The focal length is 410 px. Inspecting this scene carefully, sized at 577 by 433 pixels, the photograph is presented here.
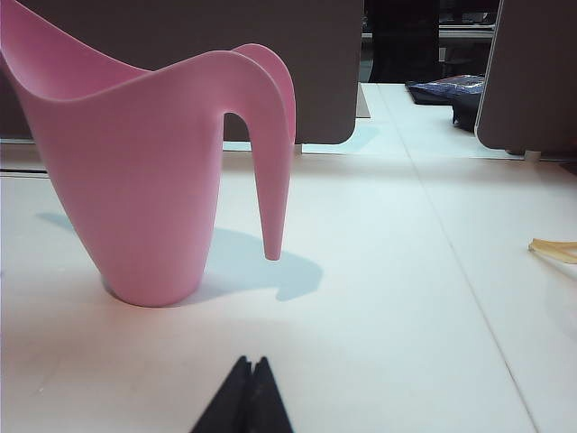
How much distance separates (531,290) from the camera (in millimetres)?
387

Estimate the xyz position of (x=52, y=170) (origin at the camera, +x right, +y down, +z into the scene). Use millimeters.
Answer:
(-171, -32, 292)

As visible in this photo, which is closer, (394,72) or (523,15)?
(523,15)

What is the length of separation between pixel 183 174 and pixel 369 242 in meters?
0.24

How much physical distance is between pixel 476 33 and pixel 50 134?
3857mm

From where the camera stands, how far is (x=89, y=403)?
27.6 centimetres

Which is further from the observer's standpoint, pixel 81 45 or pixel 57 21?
pixel 57 21

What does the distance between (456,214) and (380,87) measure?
2.806 ft

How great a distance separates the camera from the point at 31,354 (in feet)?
1.03

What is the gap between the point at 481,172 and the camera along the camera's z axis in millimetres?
656

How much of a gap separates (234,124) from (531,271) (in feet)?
1.63

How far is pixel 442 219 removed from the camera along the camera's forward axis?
513mm

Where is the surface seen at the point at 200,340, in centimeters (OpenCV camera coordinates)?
(-7.4, 10.0, 32.8)

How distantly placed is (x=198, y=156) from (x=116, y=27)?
48.1cm

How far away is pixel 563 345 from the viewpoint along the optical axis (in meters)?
0.33

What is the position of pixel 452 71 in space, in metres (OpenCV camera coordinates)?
(1.047, -0.948, 2.724)

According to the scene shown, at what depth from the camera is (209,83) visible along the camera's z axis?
266mm

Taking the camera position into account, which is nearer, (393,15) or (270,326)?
(270,326)

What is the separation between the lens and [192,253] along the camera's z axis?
0.35 m

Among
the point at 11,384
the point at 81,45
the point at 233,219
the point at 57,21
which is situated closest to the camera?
the point at 11,384

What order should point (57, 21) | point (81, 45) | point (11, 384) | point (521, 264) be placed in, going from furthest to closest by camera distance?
point (57, 21) > point (521, 264) > point (81, 45) > point (11, 384)

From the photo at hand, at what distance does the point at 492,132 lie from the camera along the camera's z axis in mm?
680

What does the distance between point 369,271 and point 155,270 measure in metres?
0.20
